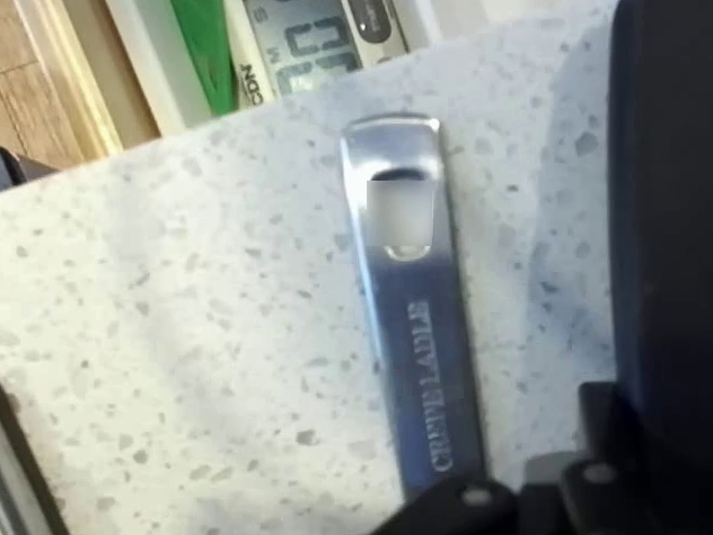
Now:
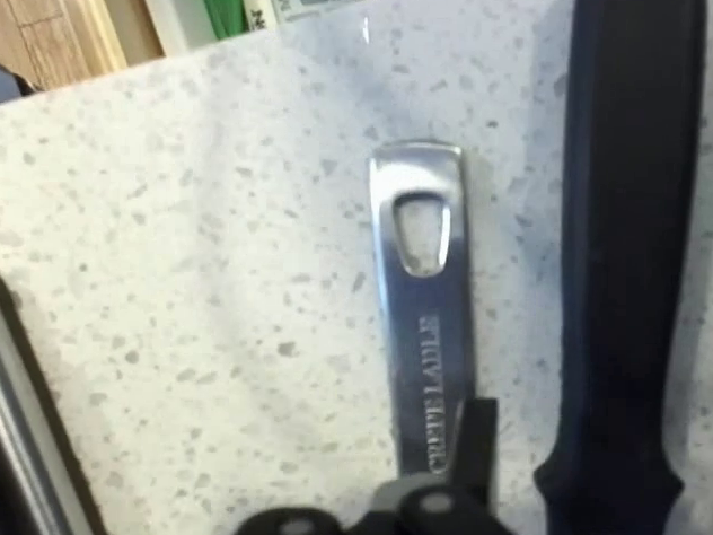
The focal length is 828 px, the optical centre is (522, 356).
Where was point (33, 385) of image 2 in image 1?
[35, 495]
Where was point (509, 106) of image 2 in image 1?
[529, 169]
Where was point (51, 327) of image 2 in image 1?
[52, 430]
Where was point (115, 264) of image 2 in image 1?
[119, 359]
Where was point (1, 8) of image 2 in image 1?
out of view
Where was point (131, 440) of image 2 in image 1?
out of view
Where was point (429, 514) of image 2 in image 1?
on the gripper
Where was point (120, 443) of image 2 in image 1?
out of view
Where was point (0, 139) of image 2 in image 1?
out of view
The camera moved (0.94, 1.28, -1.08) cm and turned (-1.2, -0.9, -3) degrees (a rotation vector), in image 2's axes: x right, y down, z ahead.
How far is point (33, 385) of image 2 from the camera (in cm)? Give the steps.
Match in image 1: (35, 495)
Lens distortion: small
With the camera's turn undone = (35, 495) rotated by (1.2, 0.9, 3) degrees = (48, 451)
Shift in y = 451 - 385 = 66 px
Pixels from centre = 451 - 356 = 95 px
Depth = (focal length * move down - pixels from centre * move ahead) / shift = (828 * 1.28 - 95 * (-1.08)) / 66 = (1059.84 - (-102.6)) / 66 = 1162.44 / 66 = 17.6 cm
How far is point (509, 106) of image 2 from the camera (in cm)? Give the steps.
Match in image 1: (529, 169)
Lens distortion: small
With the camera's turn undone = (529, 169) rotated by (1.2, 0.9, 3) degrees = (552, 152)
Shift in y = 152 - 106 = 46 px
Pixels from centre = 152 - 356 = -204 px
Depth = (focal length * move down - pixels from centre * move ahead) / shift = (828 * 1.28 - (-204) * (-1.08)) / 46 = (1059.84 - 220.32) / 46 = 839.52 / 46 = 18.3 cm
